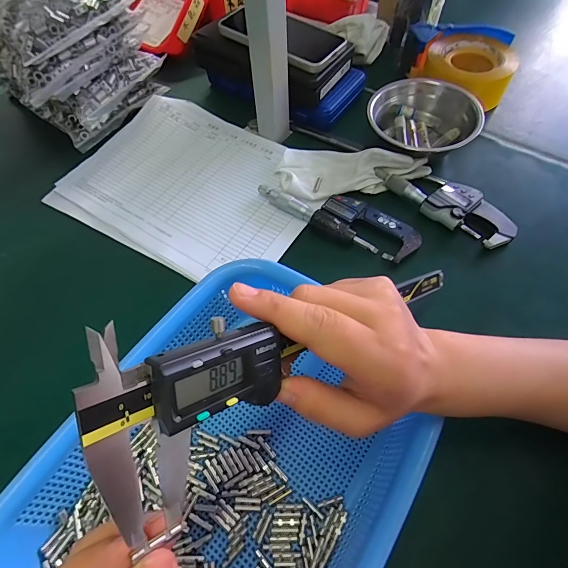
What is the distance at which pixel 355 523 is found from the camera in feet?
0.881

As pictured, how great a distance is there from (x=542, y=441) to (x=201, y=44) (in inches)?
22.86

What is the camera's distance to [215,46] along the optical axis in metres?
0.485

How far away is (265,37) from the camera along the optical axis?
367 mm

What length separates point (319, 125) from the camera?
477mm

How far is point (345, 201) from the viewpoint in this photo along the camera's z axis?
1.344 feet

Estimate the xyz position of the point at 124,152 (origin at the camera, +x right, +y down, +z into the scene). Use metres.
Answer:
(-0.207, -0.171, 0.482)

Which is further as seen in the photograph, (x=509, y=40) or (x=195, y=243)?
(x=509, y=40)

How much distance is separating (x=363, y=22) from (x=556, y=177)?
0.316m

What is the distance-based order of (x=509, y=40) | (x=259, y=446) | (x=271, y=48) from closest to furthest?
(x=259, y=446) < (x=271, y=48) < (x=509, y=40)

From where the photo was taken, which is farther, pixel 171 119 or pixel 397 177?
pixel 171 119

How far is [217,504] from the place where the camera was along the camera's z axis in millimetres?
284

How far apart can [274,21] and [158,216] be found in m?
0.233

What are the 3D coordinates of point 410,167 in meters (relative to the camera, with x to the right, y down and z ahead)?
(0.144, -0.132, 0.421)

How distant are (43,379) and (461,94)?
61.6cm

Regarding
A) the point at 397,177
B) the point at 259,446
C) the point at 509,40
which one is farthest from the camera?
the point at 509,40

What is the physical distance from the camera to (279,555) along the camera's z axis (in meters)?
0.263

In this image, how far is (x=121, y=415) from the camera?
129 mm

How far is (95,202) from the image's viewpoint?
44.2 centimetres

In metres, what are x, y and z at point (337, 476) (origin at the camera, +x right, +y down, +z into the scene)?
(0.042, 0.151, 0.290)

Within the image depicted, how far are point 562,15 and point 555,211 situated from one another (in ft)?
4.559

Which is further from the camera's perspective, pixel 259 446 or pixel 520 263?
pixel 520 263

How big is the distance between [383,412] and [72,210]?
0.423 metres
